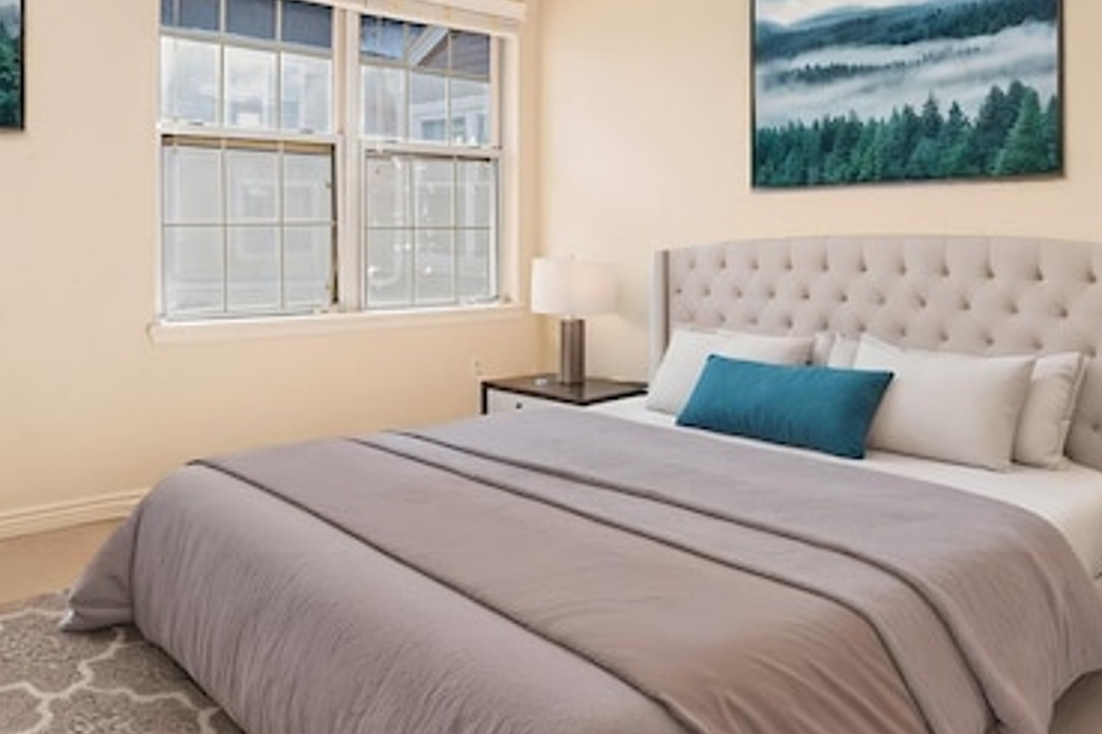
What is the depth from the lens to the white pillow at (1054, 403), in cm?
289.1
